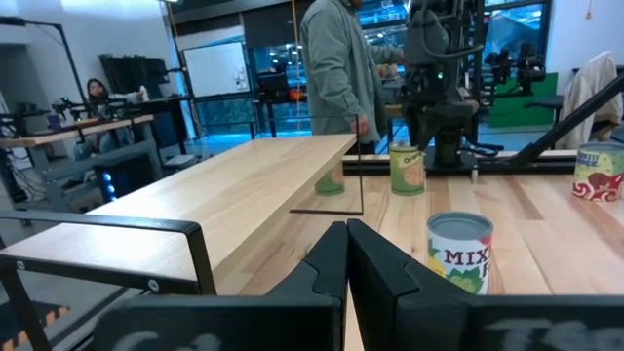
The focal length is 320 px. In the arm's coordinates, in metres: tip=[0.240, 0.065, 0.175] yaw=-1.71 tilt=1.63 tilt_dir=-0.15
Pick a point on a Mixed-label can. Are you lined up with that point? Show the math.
Mixed-label can: at (459, 250)
Going straight down, the gripper lands: below the image
Offset right in the image ≈ 0.119 m
Offset up in the image ≈ 0.175 m
Image right, in the arm's axes = (cos(yaw), sin(yaw)) = (cos(-1.71), sin(-1.71)) = (-0.139, -0.990)
Image up, in the arm's axes = (-sin(yaw), cos(yaw)) = (0.990, -0.139)
Move = offset right × image right + offset up × image up = 0.119 × (-0.139, -0.990) + 0.175 × (0.990, -0.139) = (0.157, -0.142) m
Goal = tip + move = (0.240, 0.065) + (0.157, -0.142) = (0.397, -0.077) m
Length of the move = √(0.157² + (-0.142)²) = 0.212 m
Lined up (within 0.02 m)? 0.212 ≥ 0.02, so no
